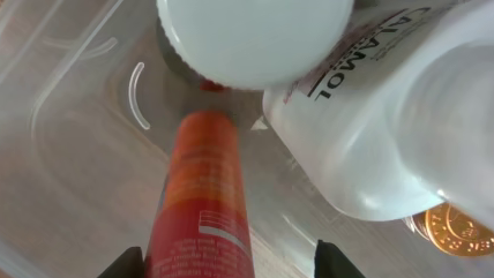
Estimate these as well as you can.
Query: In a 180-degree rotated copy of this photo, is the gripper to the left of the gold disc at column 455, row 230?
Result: no
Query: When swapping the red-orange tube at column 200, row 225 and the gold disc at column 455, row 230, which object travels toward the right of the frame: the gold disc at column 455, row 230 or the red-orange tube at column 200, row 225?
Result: the red-orange tube
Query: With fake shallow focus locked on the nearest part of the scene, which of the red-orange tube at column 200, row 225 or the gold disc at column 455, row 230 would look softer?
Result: the gold disc
